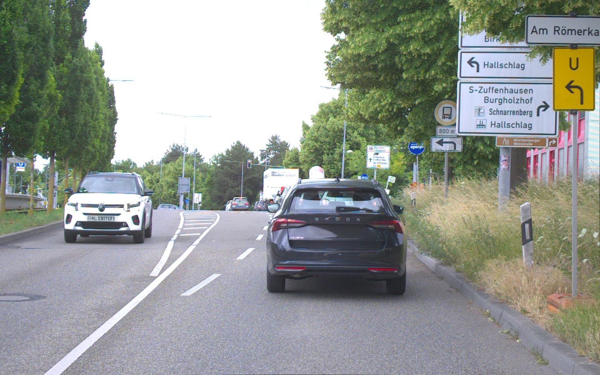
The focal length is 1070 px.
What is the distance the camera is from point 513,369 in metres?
8.63

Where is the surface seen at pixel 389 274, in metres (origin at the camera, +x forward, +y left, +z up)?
(12.23, -1.05, -1.03)

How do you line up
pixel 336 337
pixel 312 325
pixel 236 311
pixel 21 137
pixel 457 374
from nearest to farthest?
1. pixel 457 374
2. pixel 336 337
3. pixel 312 325
4. pixel 236 311
5. pixel 21 137

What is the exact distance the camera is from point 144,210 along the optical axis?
24.0 meters

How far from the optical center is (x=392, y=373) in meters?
8.30

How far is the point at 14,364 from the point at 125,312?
10.9ft

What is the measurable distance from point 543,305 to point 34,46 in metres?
18.0

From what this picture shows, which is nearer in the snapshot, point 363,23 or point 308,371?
point 308,371

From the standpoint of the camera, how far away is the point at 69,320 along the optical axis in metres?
11.1

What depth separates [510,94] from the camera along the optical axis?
21383mm

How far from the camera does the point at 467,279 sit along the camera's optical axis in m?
14.7

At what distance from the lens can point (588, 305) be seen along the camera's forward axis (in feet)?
31.5

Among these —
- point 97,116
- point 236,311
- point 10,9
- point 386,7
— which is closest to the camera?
point 236,311

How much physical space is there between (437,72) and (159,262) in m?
9.94

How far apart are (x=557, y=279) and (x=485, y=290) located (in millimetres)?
1556

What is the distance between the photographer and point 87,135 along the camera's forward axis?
42187 millimetres

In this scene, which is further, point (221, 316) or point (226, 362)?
point (221, 316)

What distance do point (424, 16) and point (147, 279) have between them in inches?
439

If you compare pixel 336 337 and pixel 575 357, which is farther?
pixel 336 337

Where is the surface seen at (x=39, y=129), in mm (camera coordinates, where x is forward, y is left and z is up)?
(30932, 7477, 1548)

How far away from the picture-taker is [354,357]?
29.7ft

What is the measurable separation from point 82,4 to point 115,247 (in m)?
23.1

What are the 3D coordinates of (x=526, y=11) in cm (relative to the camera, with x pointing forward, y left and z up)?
(1296, -276, 207)
